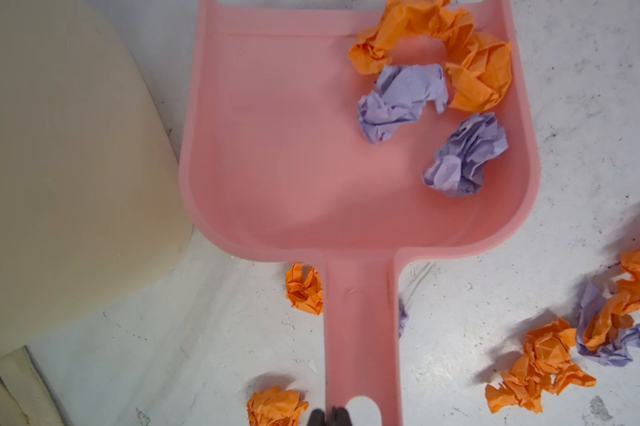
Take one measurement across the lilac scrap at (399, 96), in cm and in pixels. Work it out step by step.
Real size ≈ 4.1 cm
Edge pixels: (358, 117), (443, 75)
Size in the image = √((443 - 358)² + (117 - 75)²) = 95 px
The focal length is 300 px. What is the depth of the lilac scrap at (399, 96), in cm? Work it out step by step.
Distance = focal length · real size / size in the image = 300 · 4.1 / 95 = 12.9 cm
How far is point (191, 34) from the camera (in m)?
0.20
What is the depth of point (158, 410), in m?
0.26
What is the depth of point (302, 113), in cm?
14.7
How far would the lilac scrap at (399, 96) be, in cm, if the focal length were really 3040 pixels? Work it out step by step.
Distance = focal length · real size / size in the image = 3040 · 4.1 / 95 = 131.2 cm
